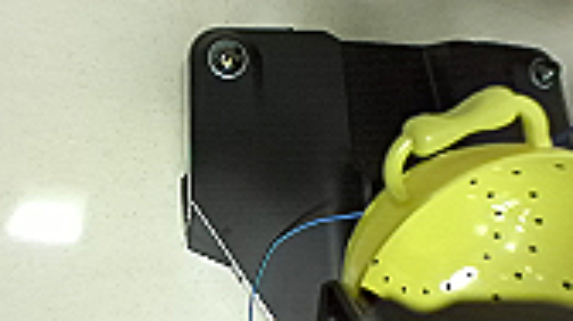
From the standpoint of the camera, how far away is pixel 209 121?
1.406ft

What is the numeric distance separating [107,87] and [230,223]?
0.49 meters

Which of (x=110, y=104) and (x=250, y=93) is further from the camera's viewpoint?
(x=110, y=104)

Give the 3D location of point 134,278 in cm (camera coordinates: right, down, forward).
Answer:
(-32.8, 25.5, 67.0)

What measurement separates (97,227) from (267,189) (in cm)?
46.3

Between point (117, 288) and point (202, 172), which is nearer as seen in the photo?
point (202, 172)

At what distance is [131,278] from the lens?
66.9 centimetres

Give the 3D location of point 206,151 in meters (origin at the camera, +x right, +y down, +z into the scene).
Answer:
(-0.109, -0.012, 0.422)

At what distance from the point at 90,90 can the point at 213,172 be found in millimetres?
454

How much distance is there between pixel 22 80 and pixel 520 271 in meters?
0.88

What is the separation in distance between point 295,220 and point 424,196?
30.2 cm

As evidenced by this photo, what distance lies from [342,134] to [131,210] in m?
0.50

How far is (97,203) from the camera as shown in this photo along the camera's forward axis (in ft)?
2.19

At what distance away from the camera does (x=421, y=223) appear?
15.6cm

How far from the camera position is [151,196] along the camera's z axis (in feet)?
2.24

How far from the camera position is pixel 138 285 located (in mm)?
670

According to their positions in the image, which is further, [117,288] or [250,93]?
[117,288]

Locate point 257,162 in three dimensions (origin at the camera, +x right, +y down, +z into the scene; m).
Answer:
(-0.040, 0.002, 0.428)

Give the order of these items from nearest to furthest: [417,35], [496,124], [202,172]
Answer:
1. [496,124]
2. [202,172]
3. [417,35]

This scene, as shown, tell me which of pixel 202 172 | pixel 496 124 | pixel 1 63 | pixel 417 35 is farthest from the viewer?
pixel 417 35

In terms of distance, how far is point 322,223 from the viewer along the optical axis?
42.1 centimetres

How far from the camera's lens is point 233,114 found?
1.428 ft

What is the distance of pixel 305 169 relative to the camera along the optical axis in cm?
43.4
